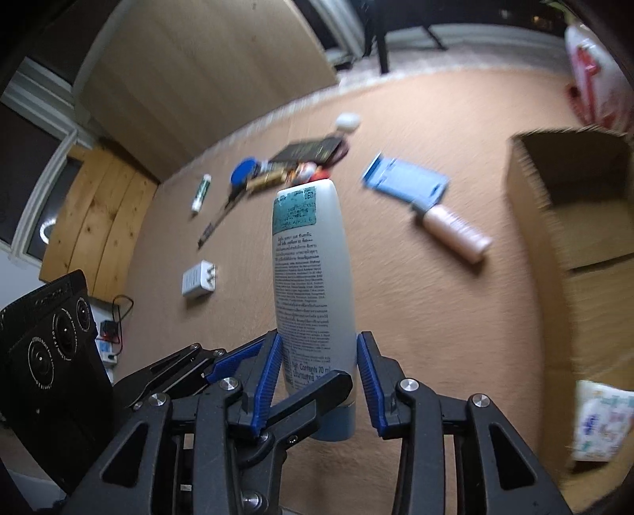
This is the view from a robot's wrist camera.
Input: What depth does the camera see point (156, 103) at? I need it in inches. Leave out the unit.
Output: 13.5
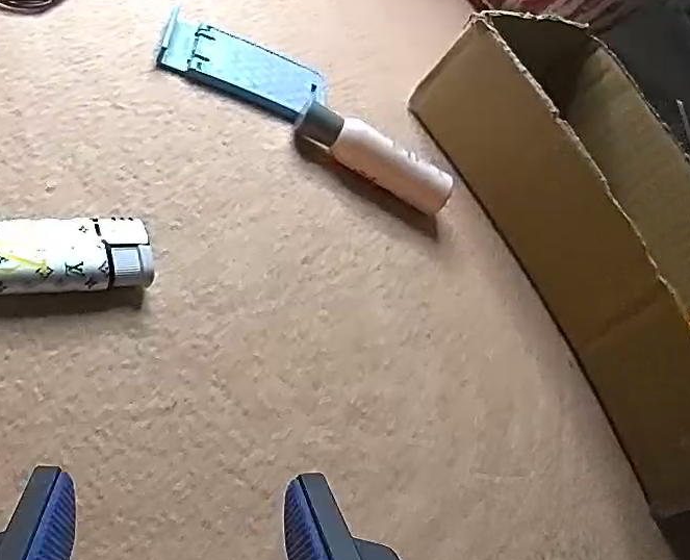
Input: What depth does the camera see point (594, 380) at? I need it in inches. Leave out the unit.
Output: 11.6
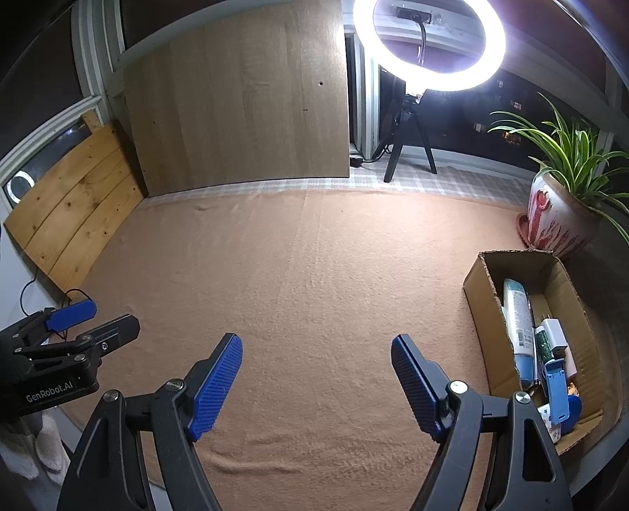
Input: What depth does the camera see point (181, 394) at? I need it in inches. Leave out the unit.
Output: 2.5
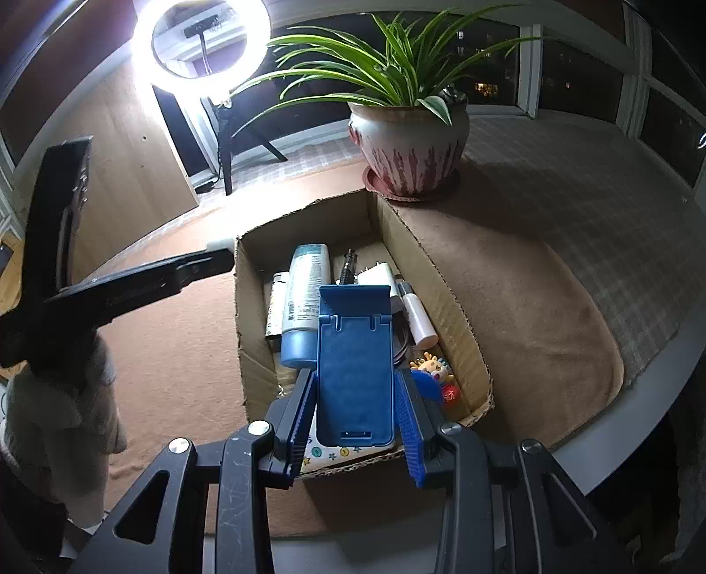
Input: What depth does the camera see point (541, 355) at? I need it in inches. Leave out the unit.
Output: 8.6
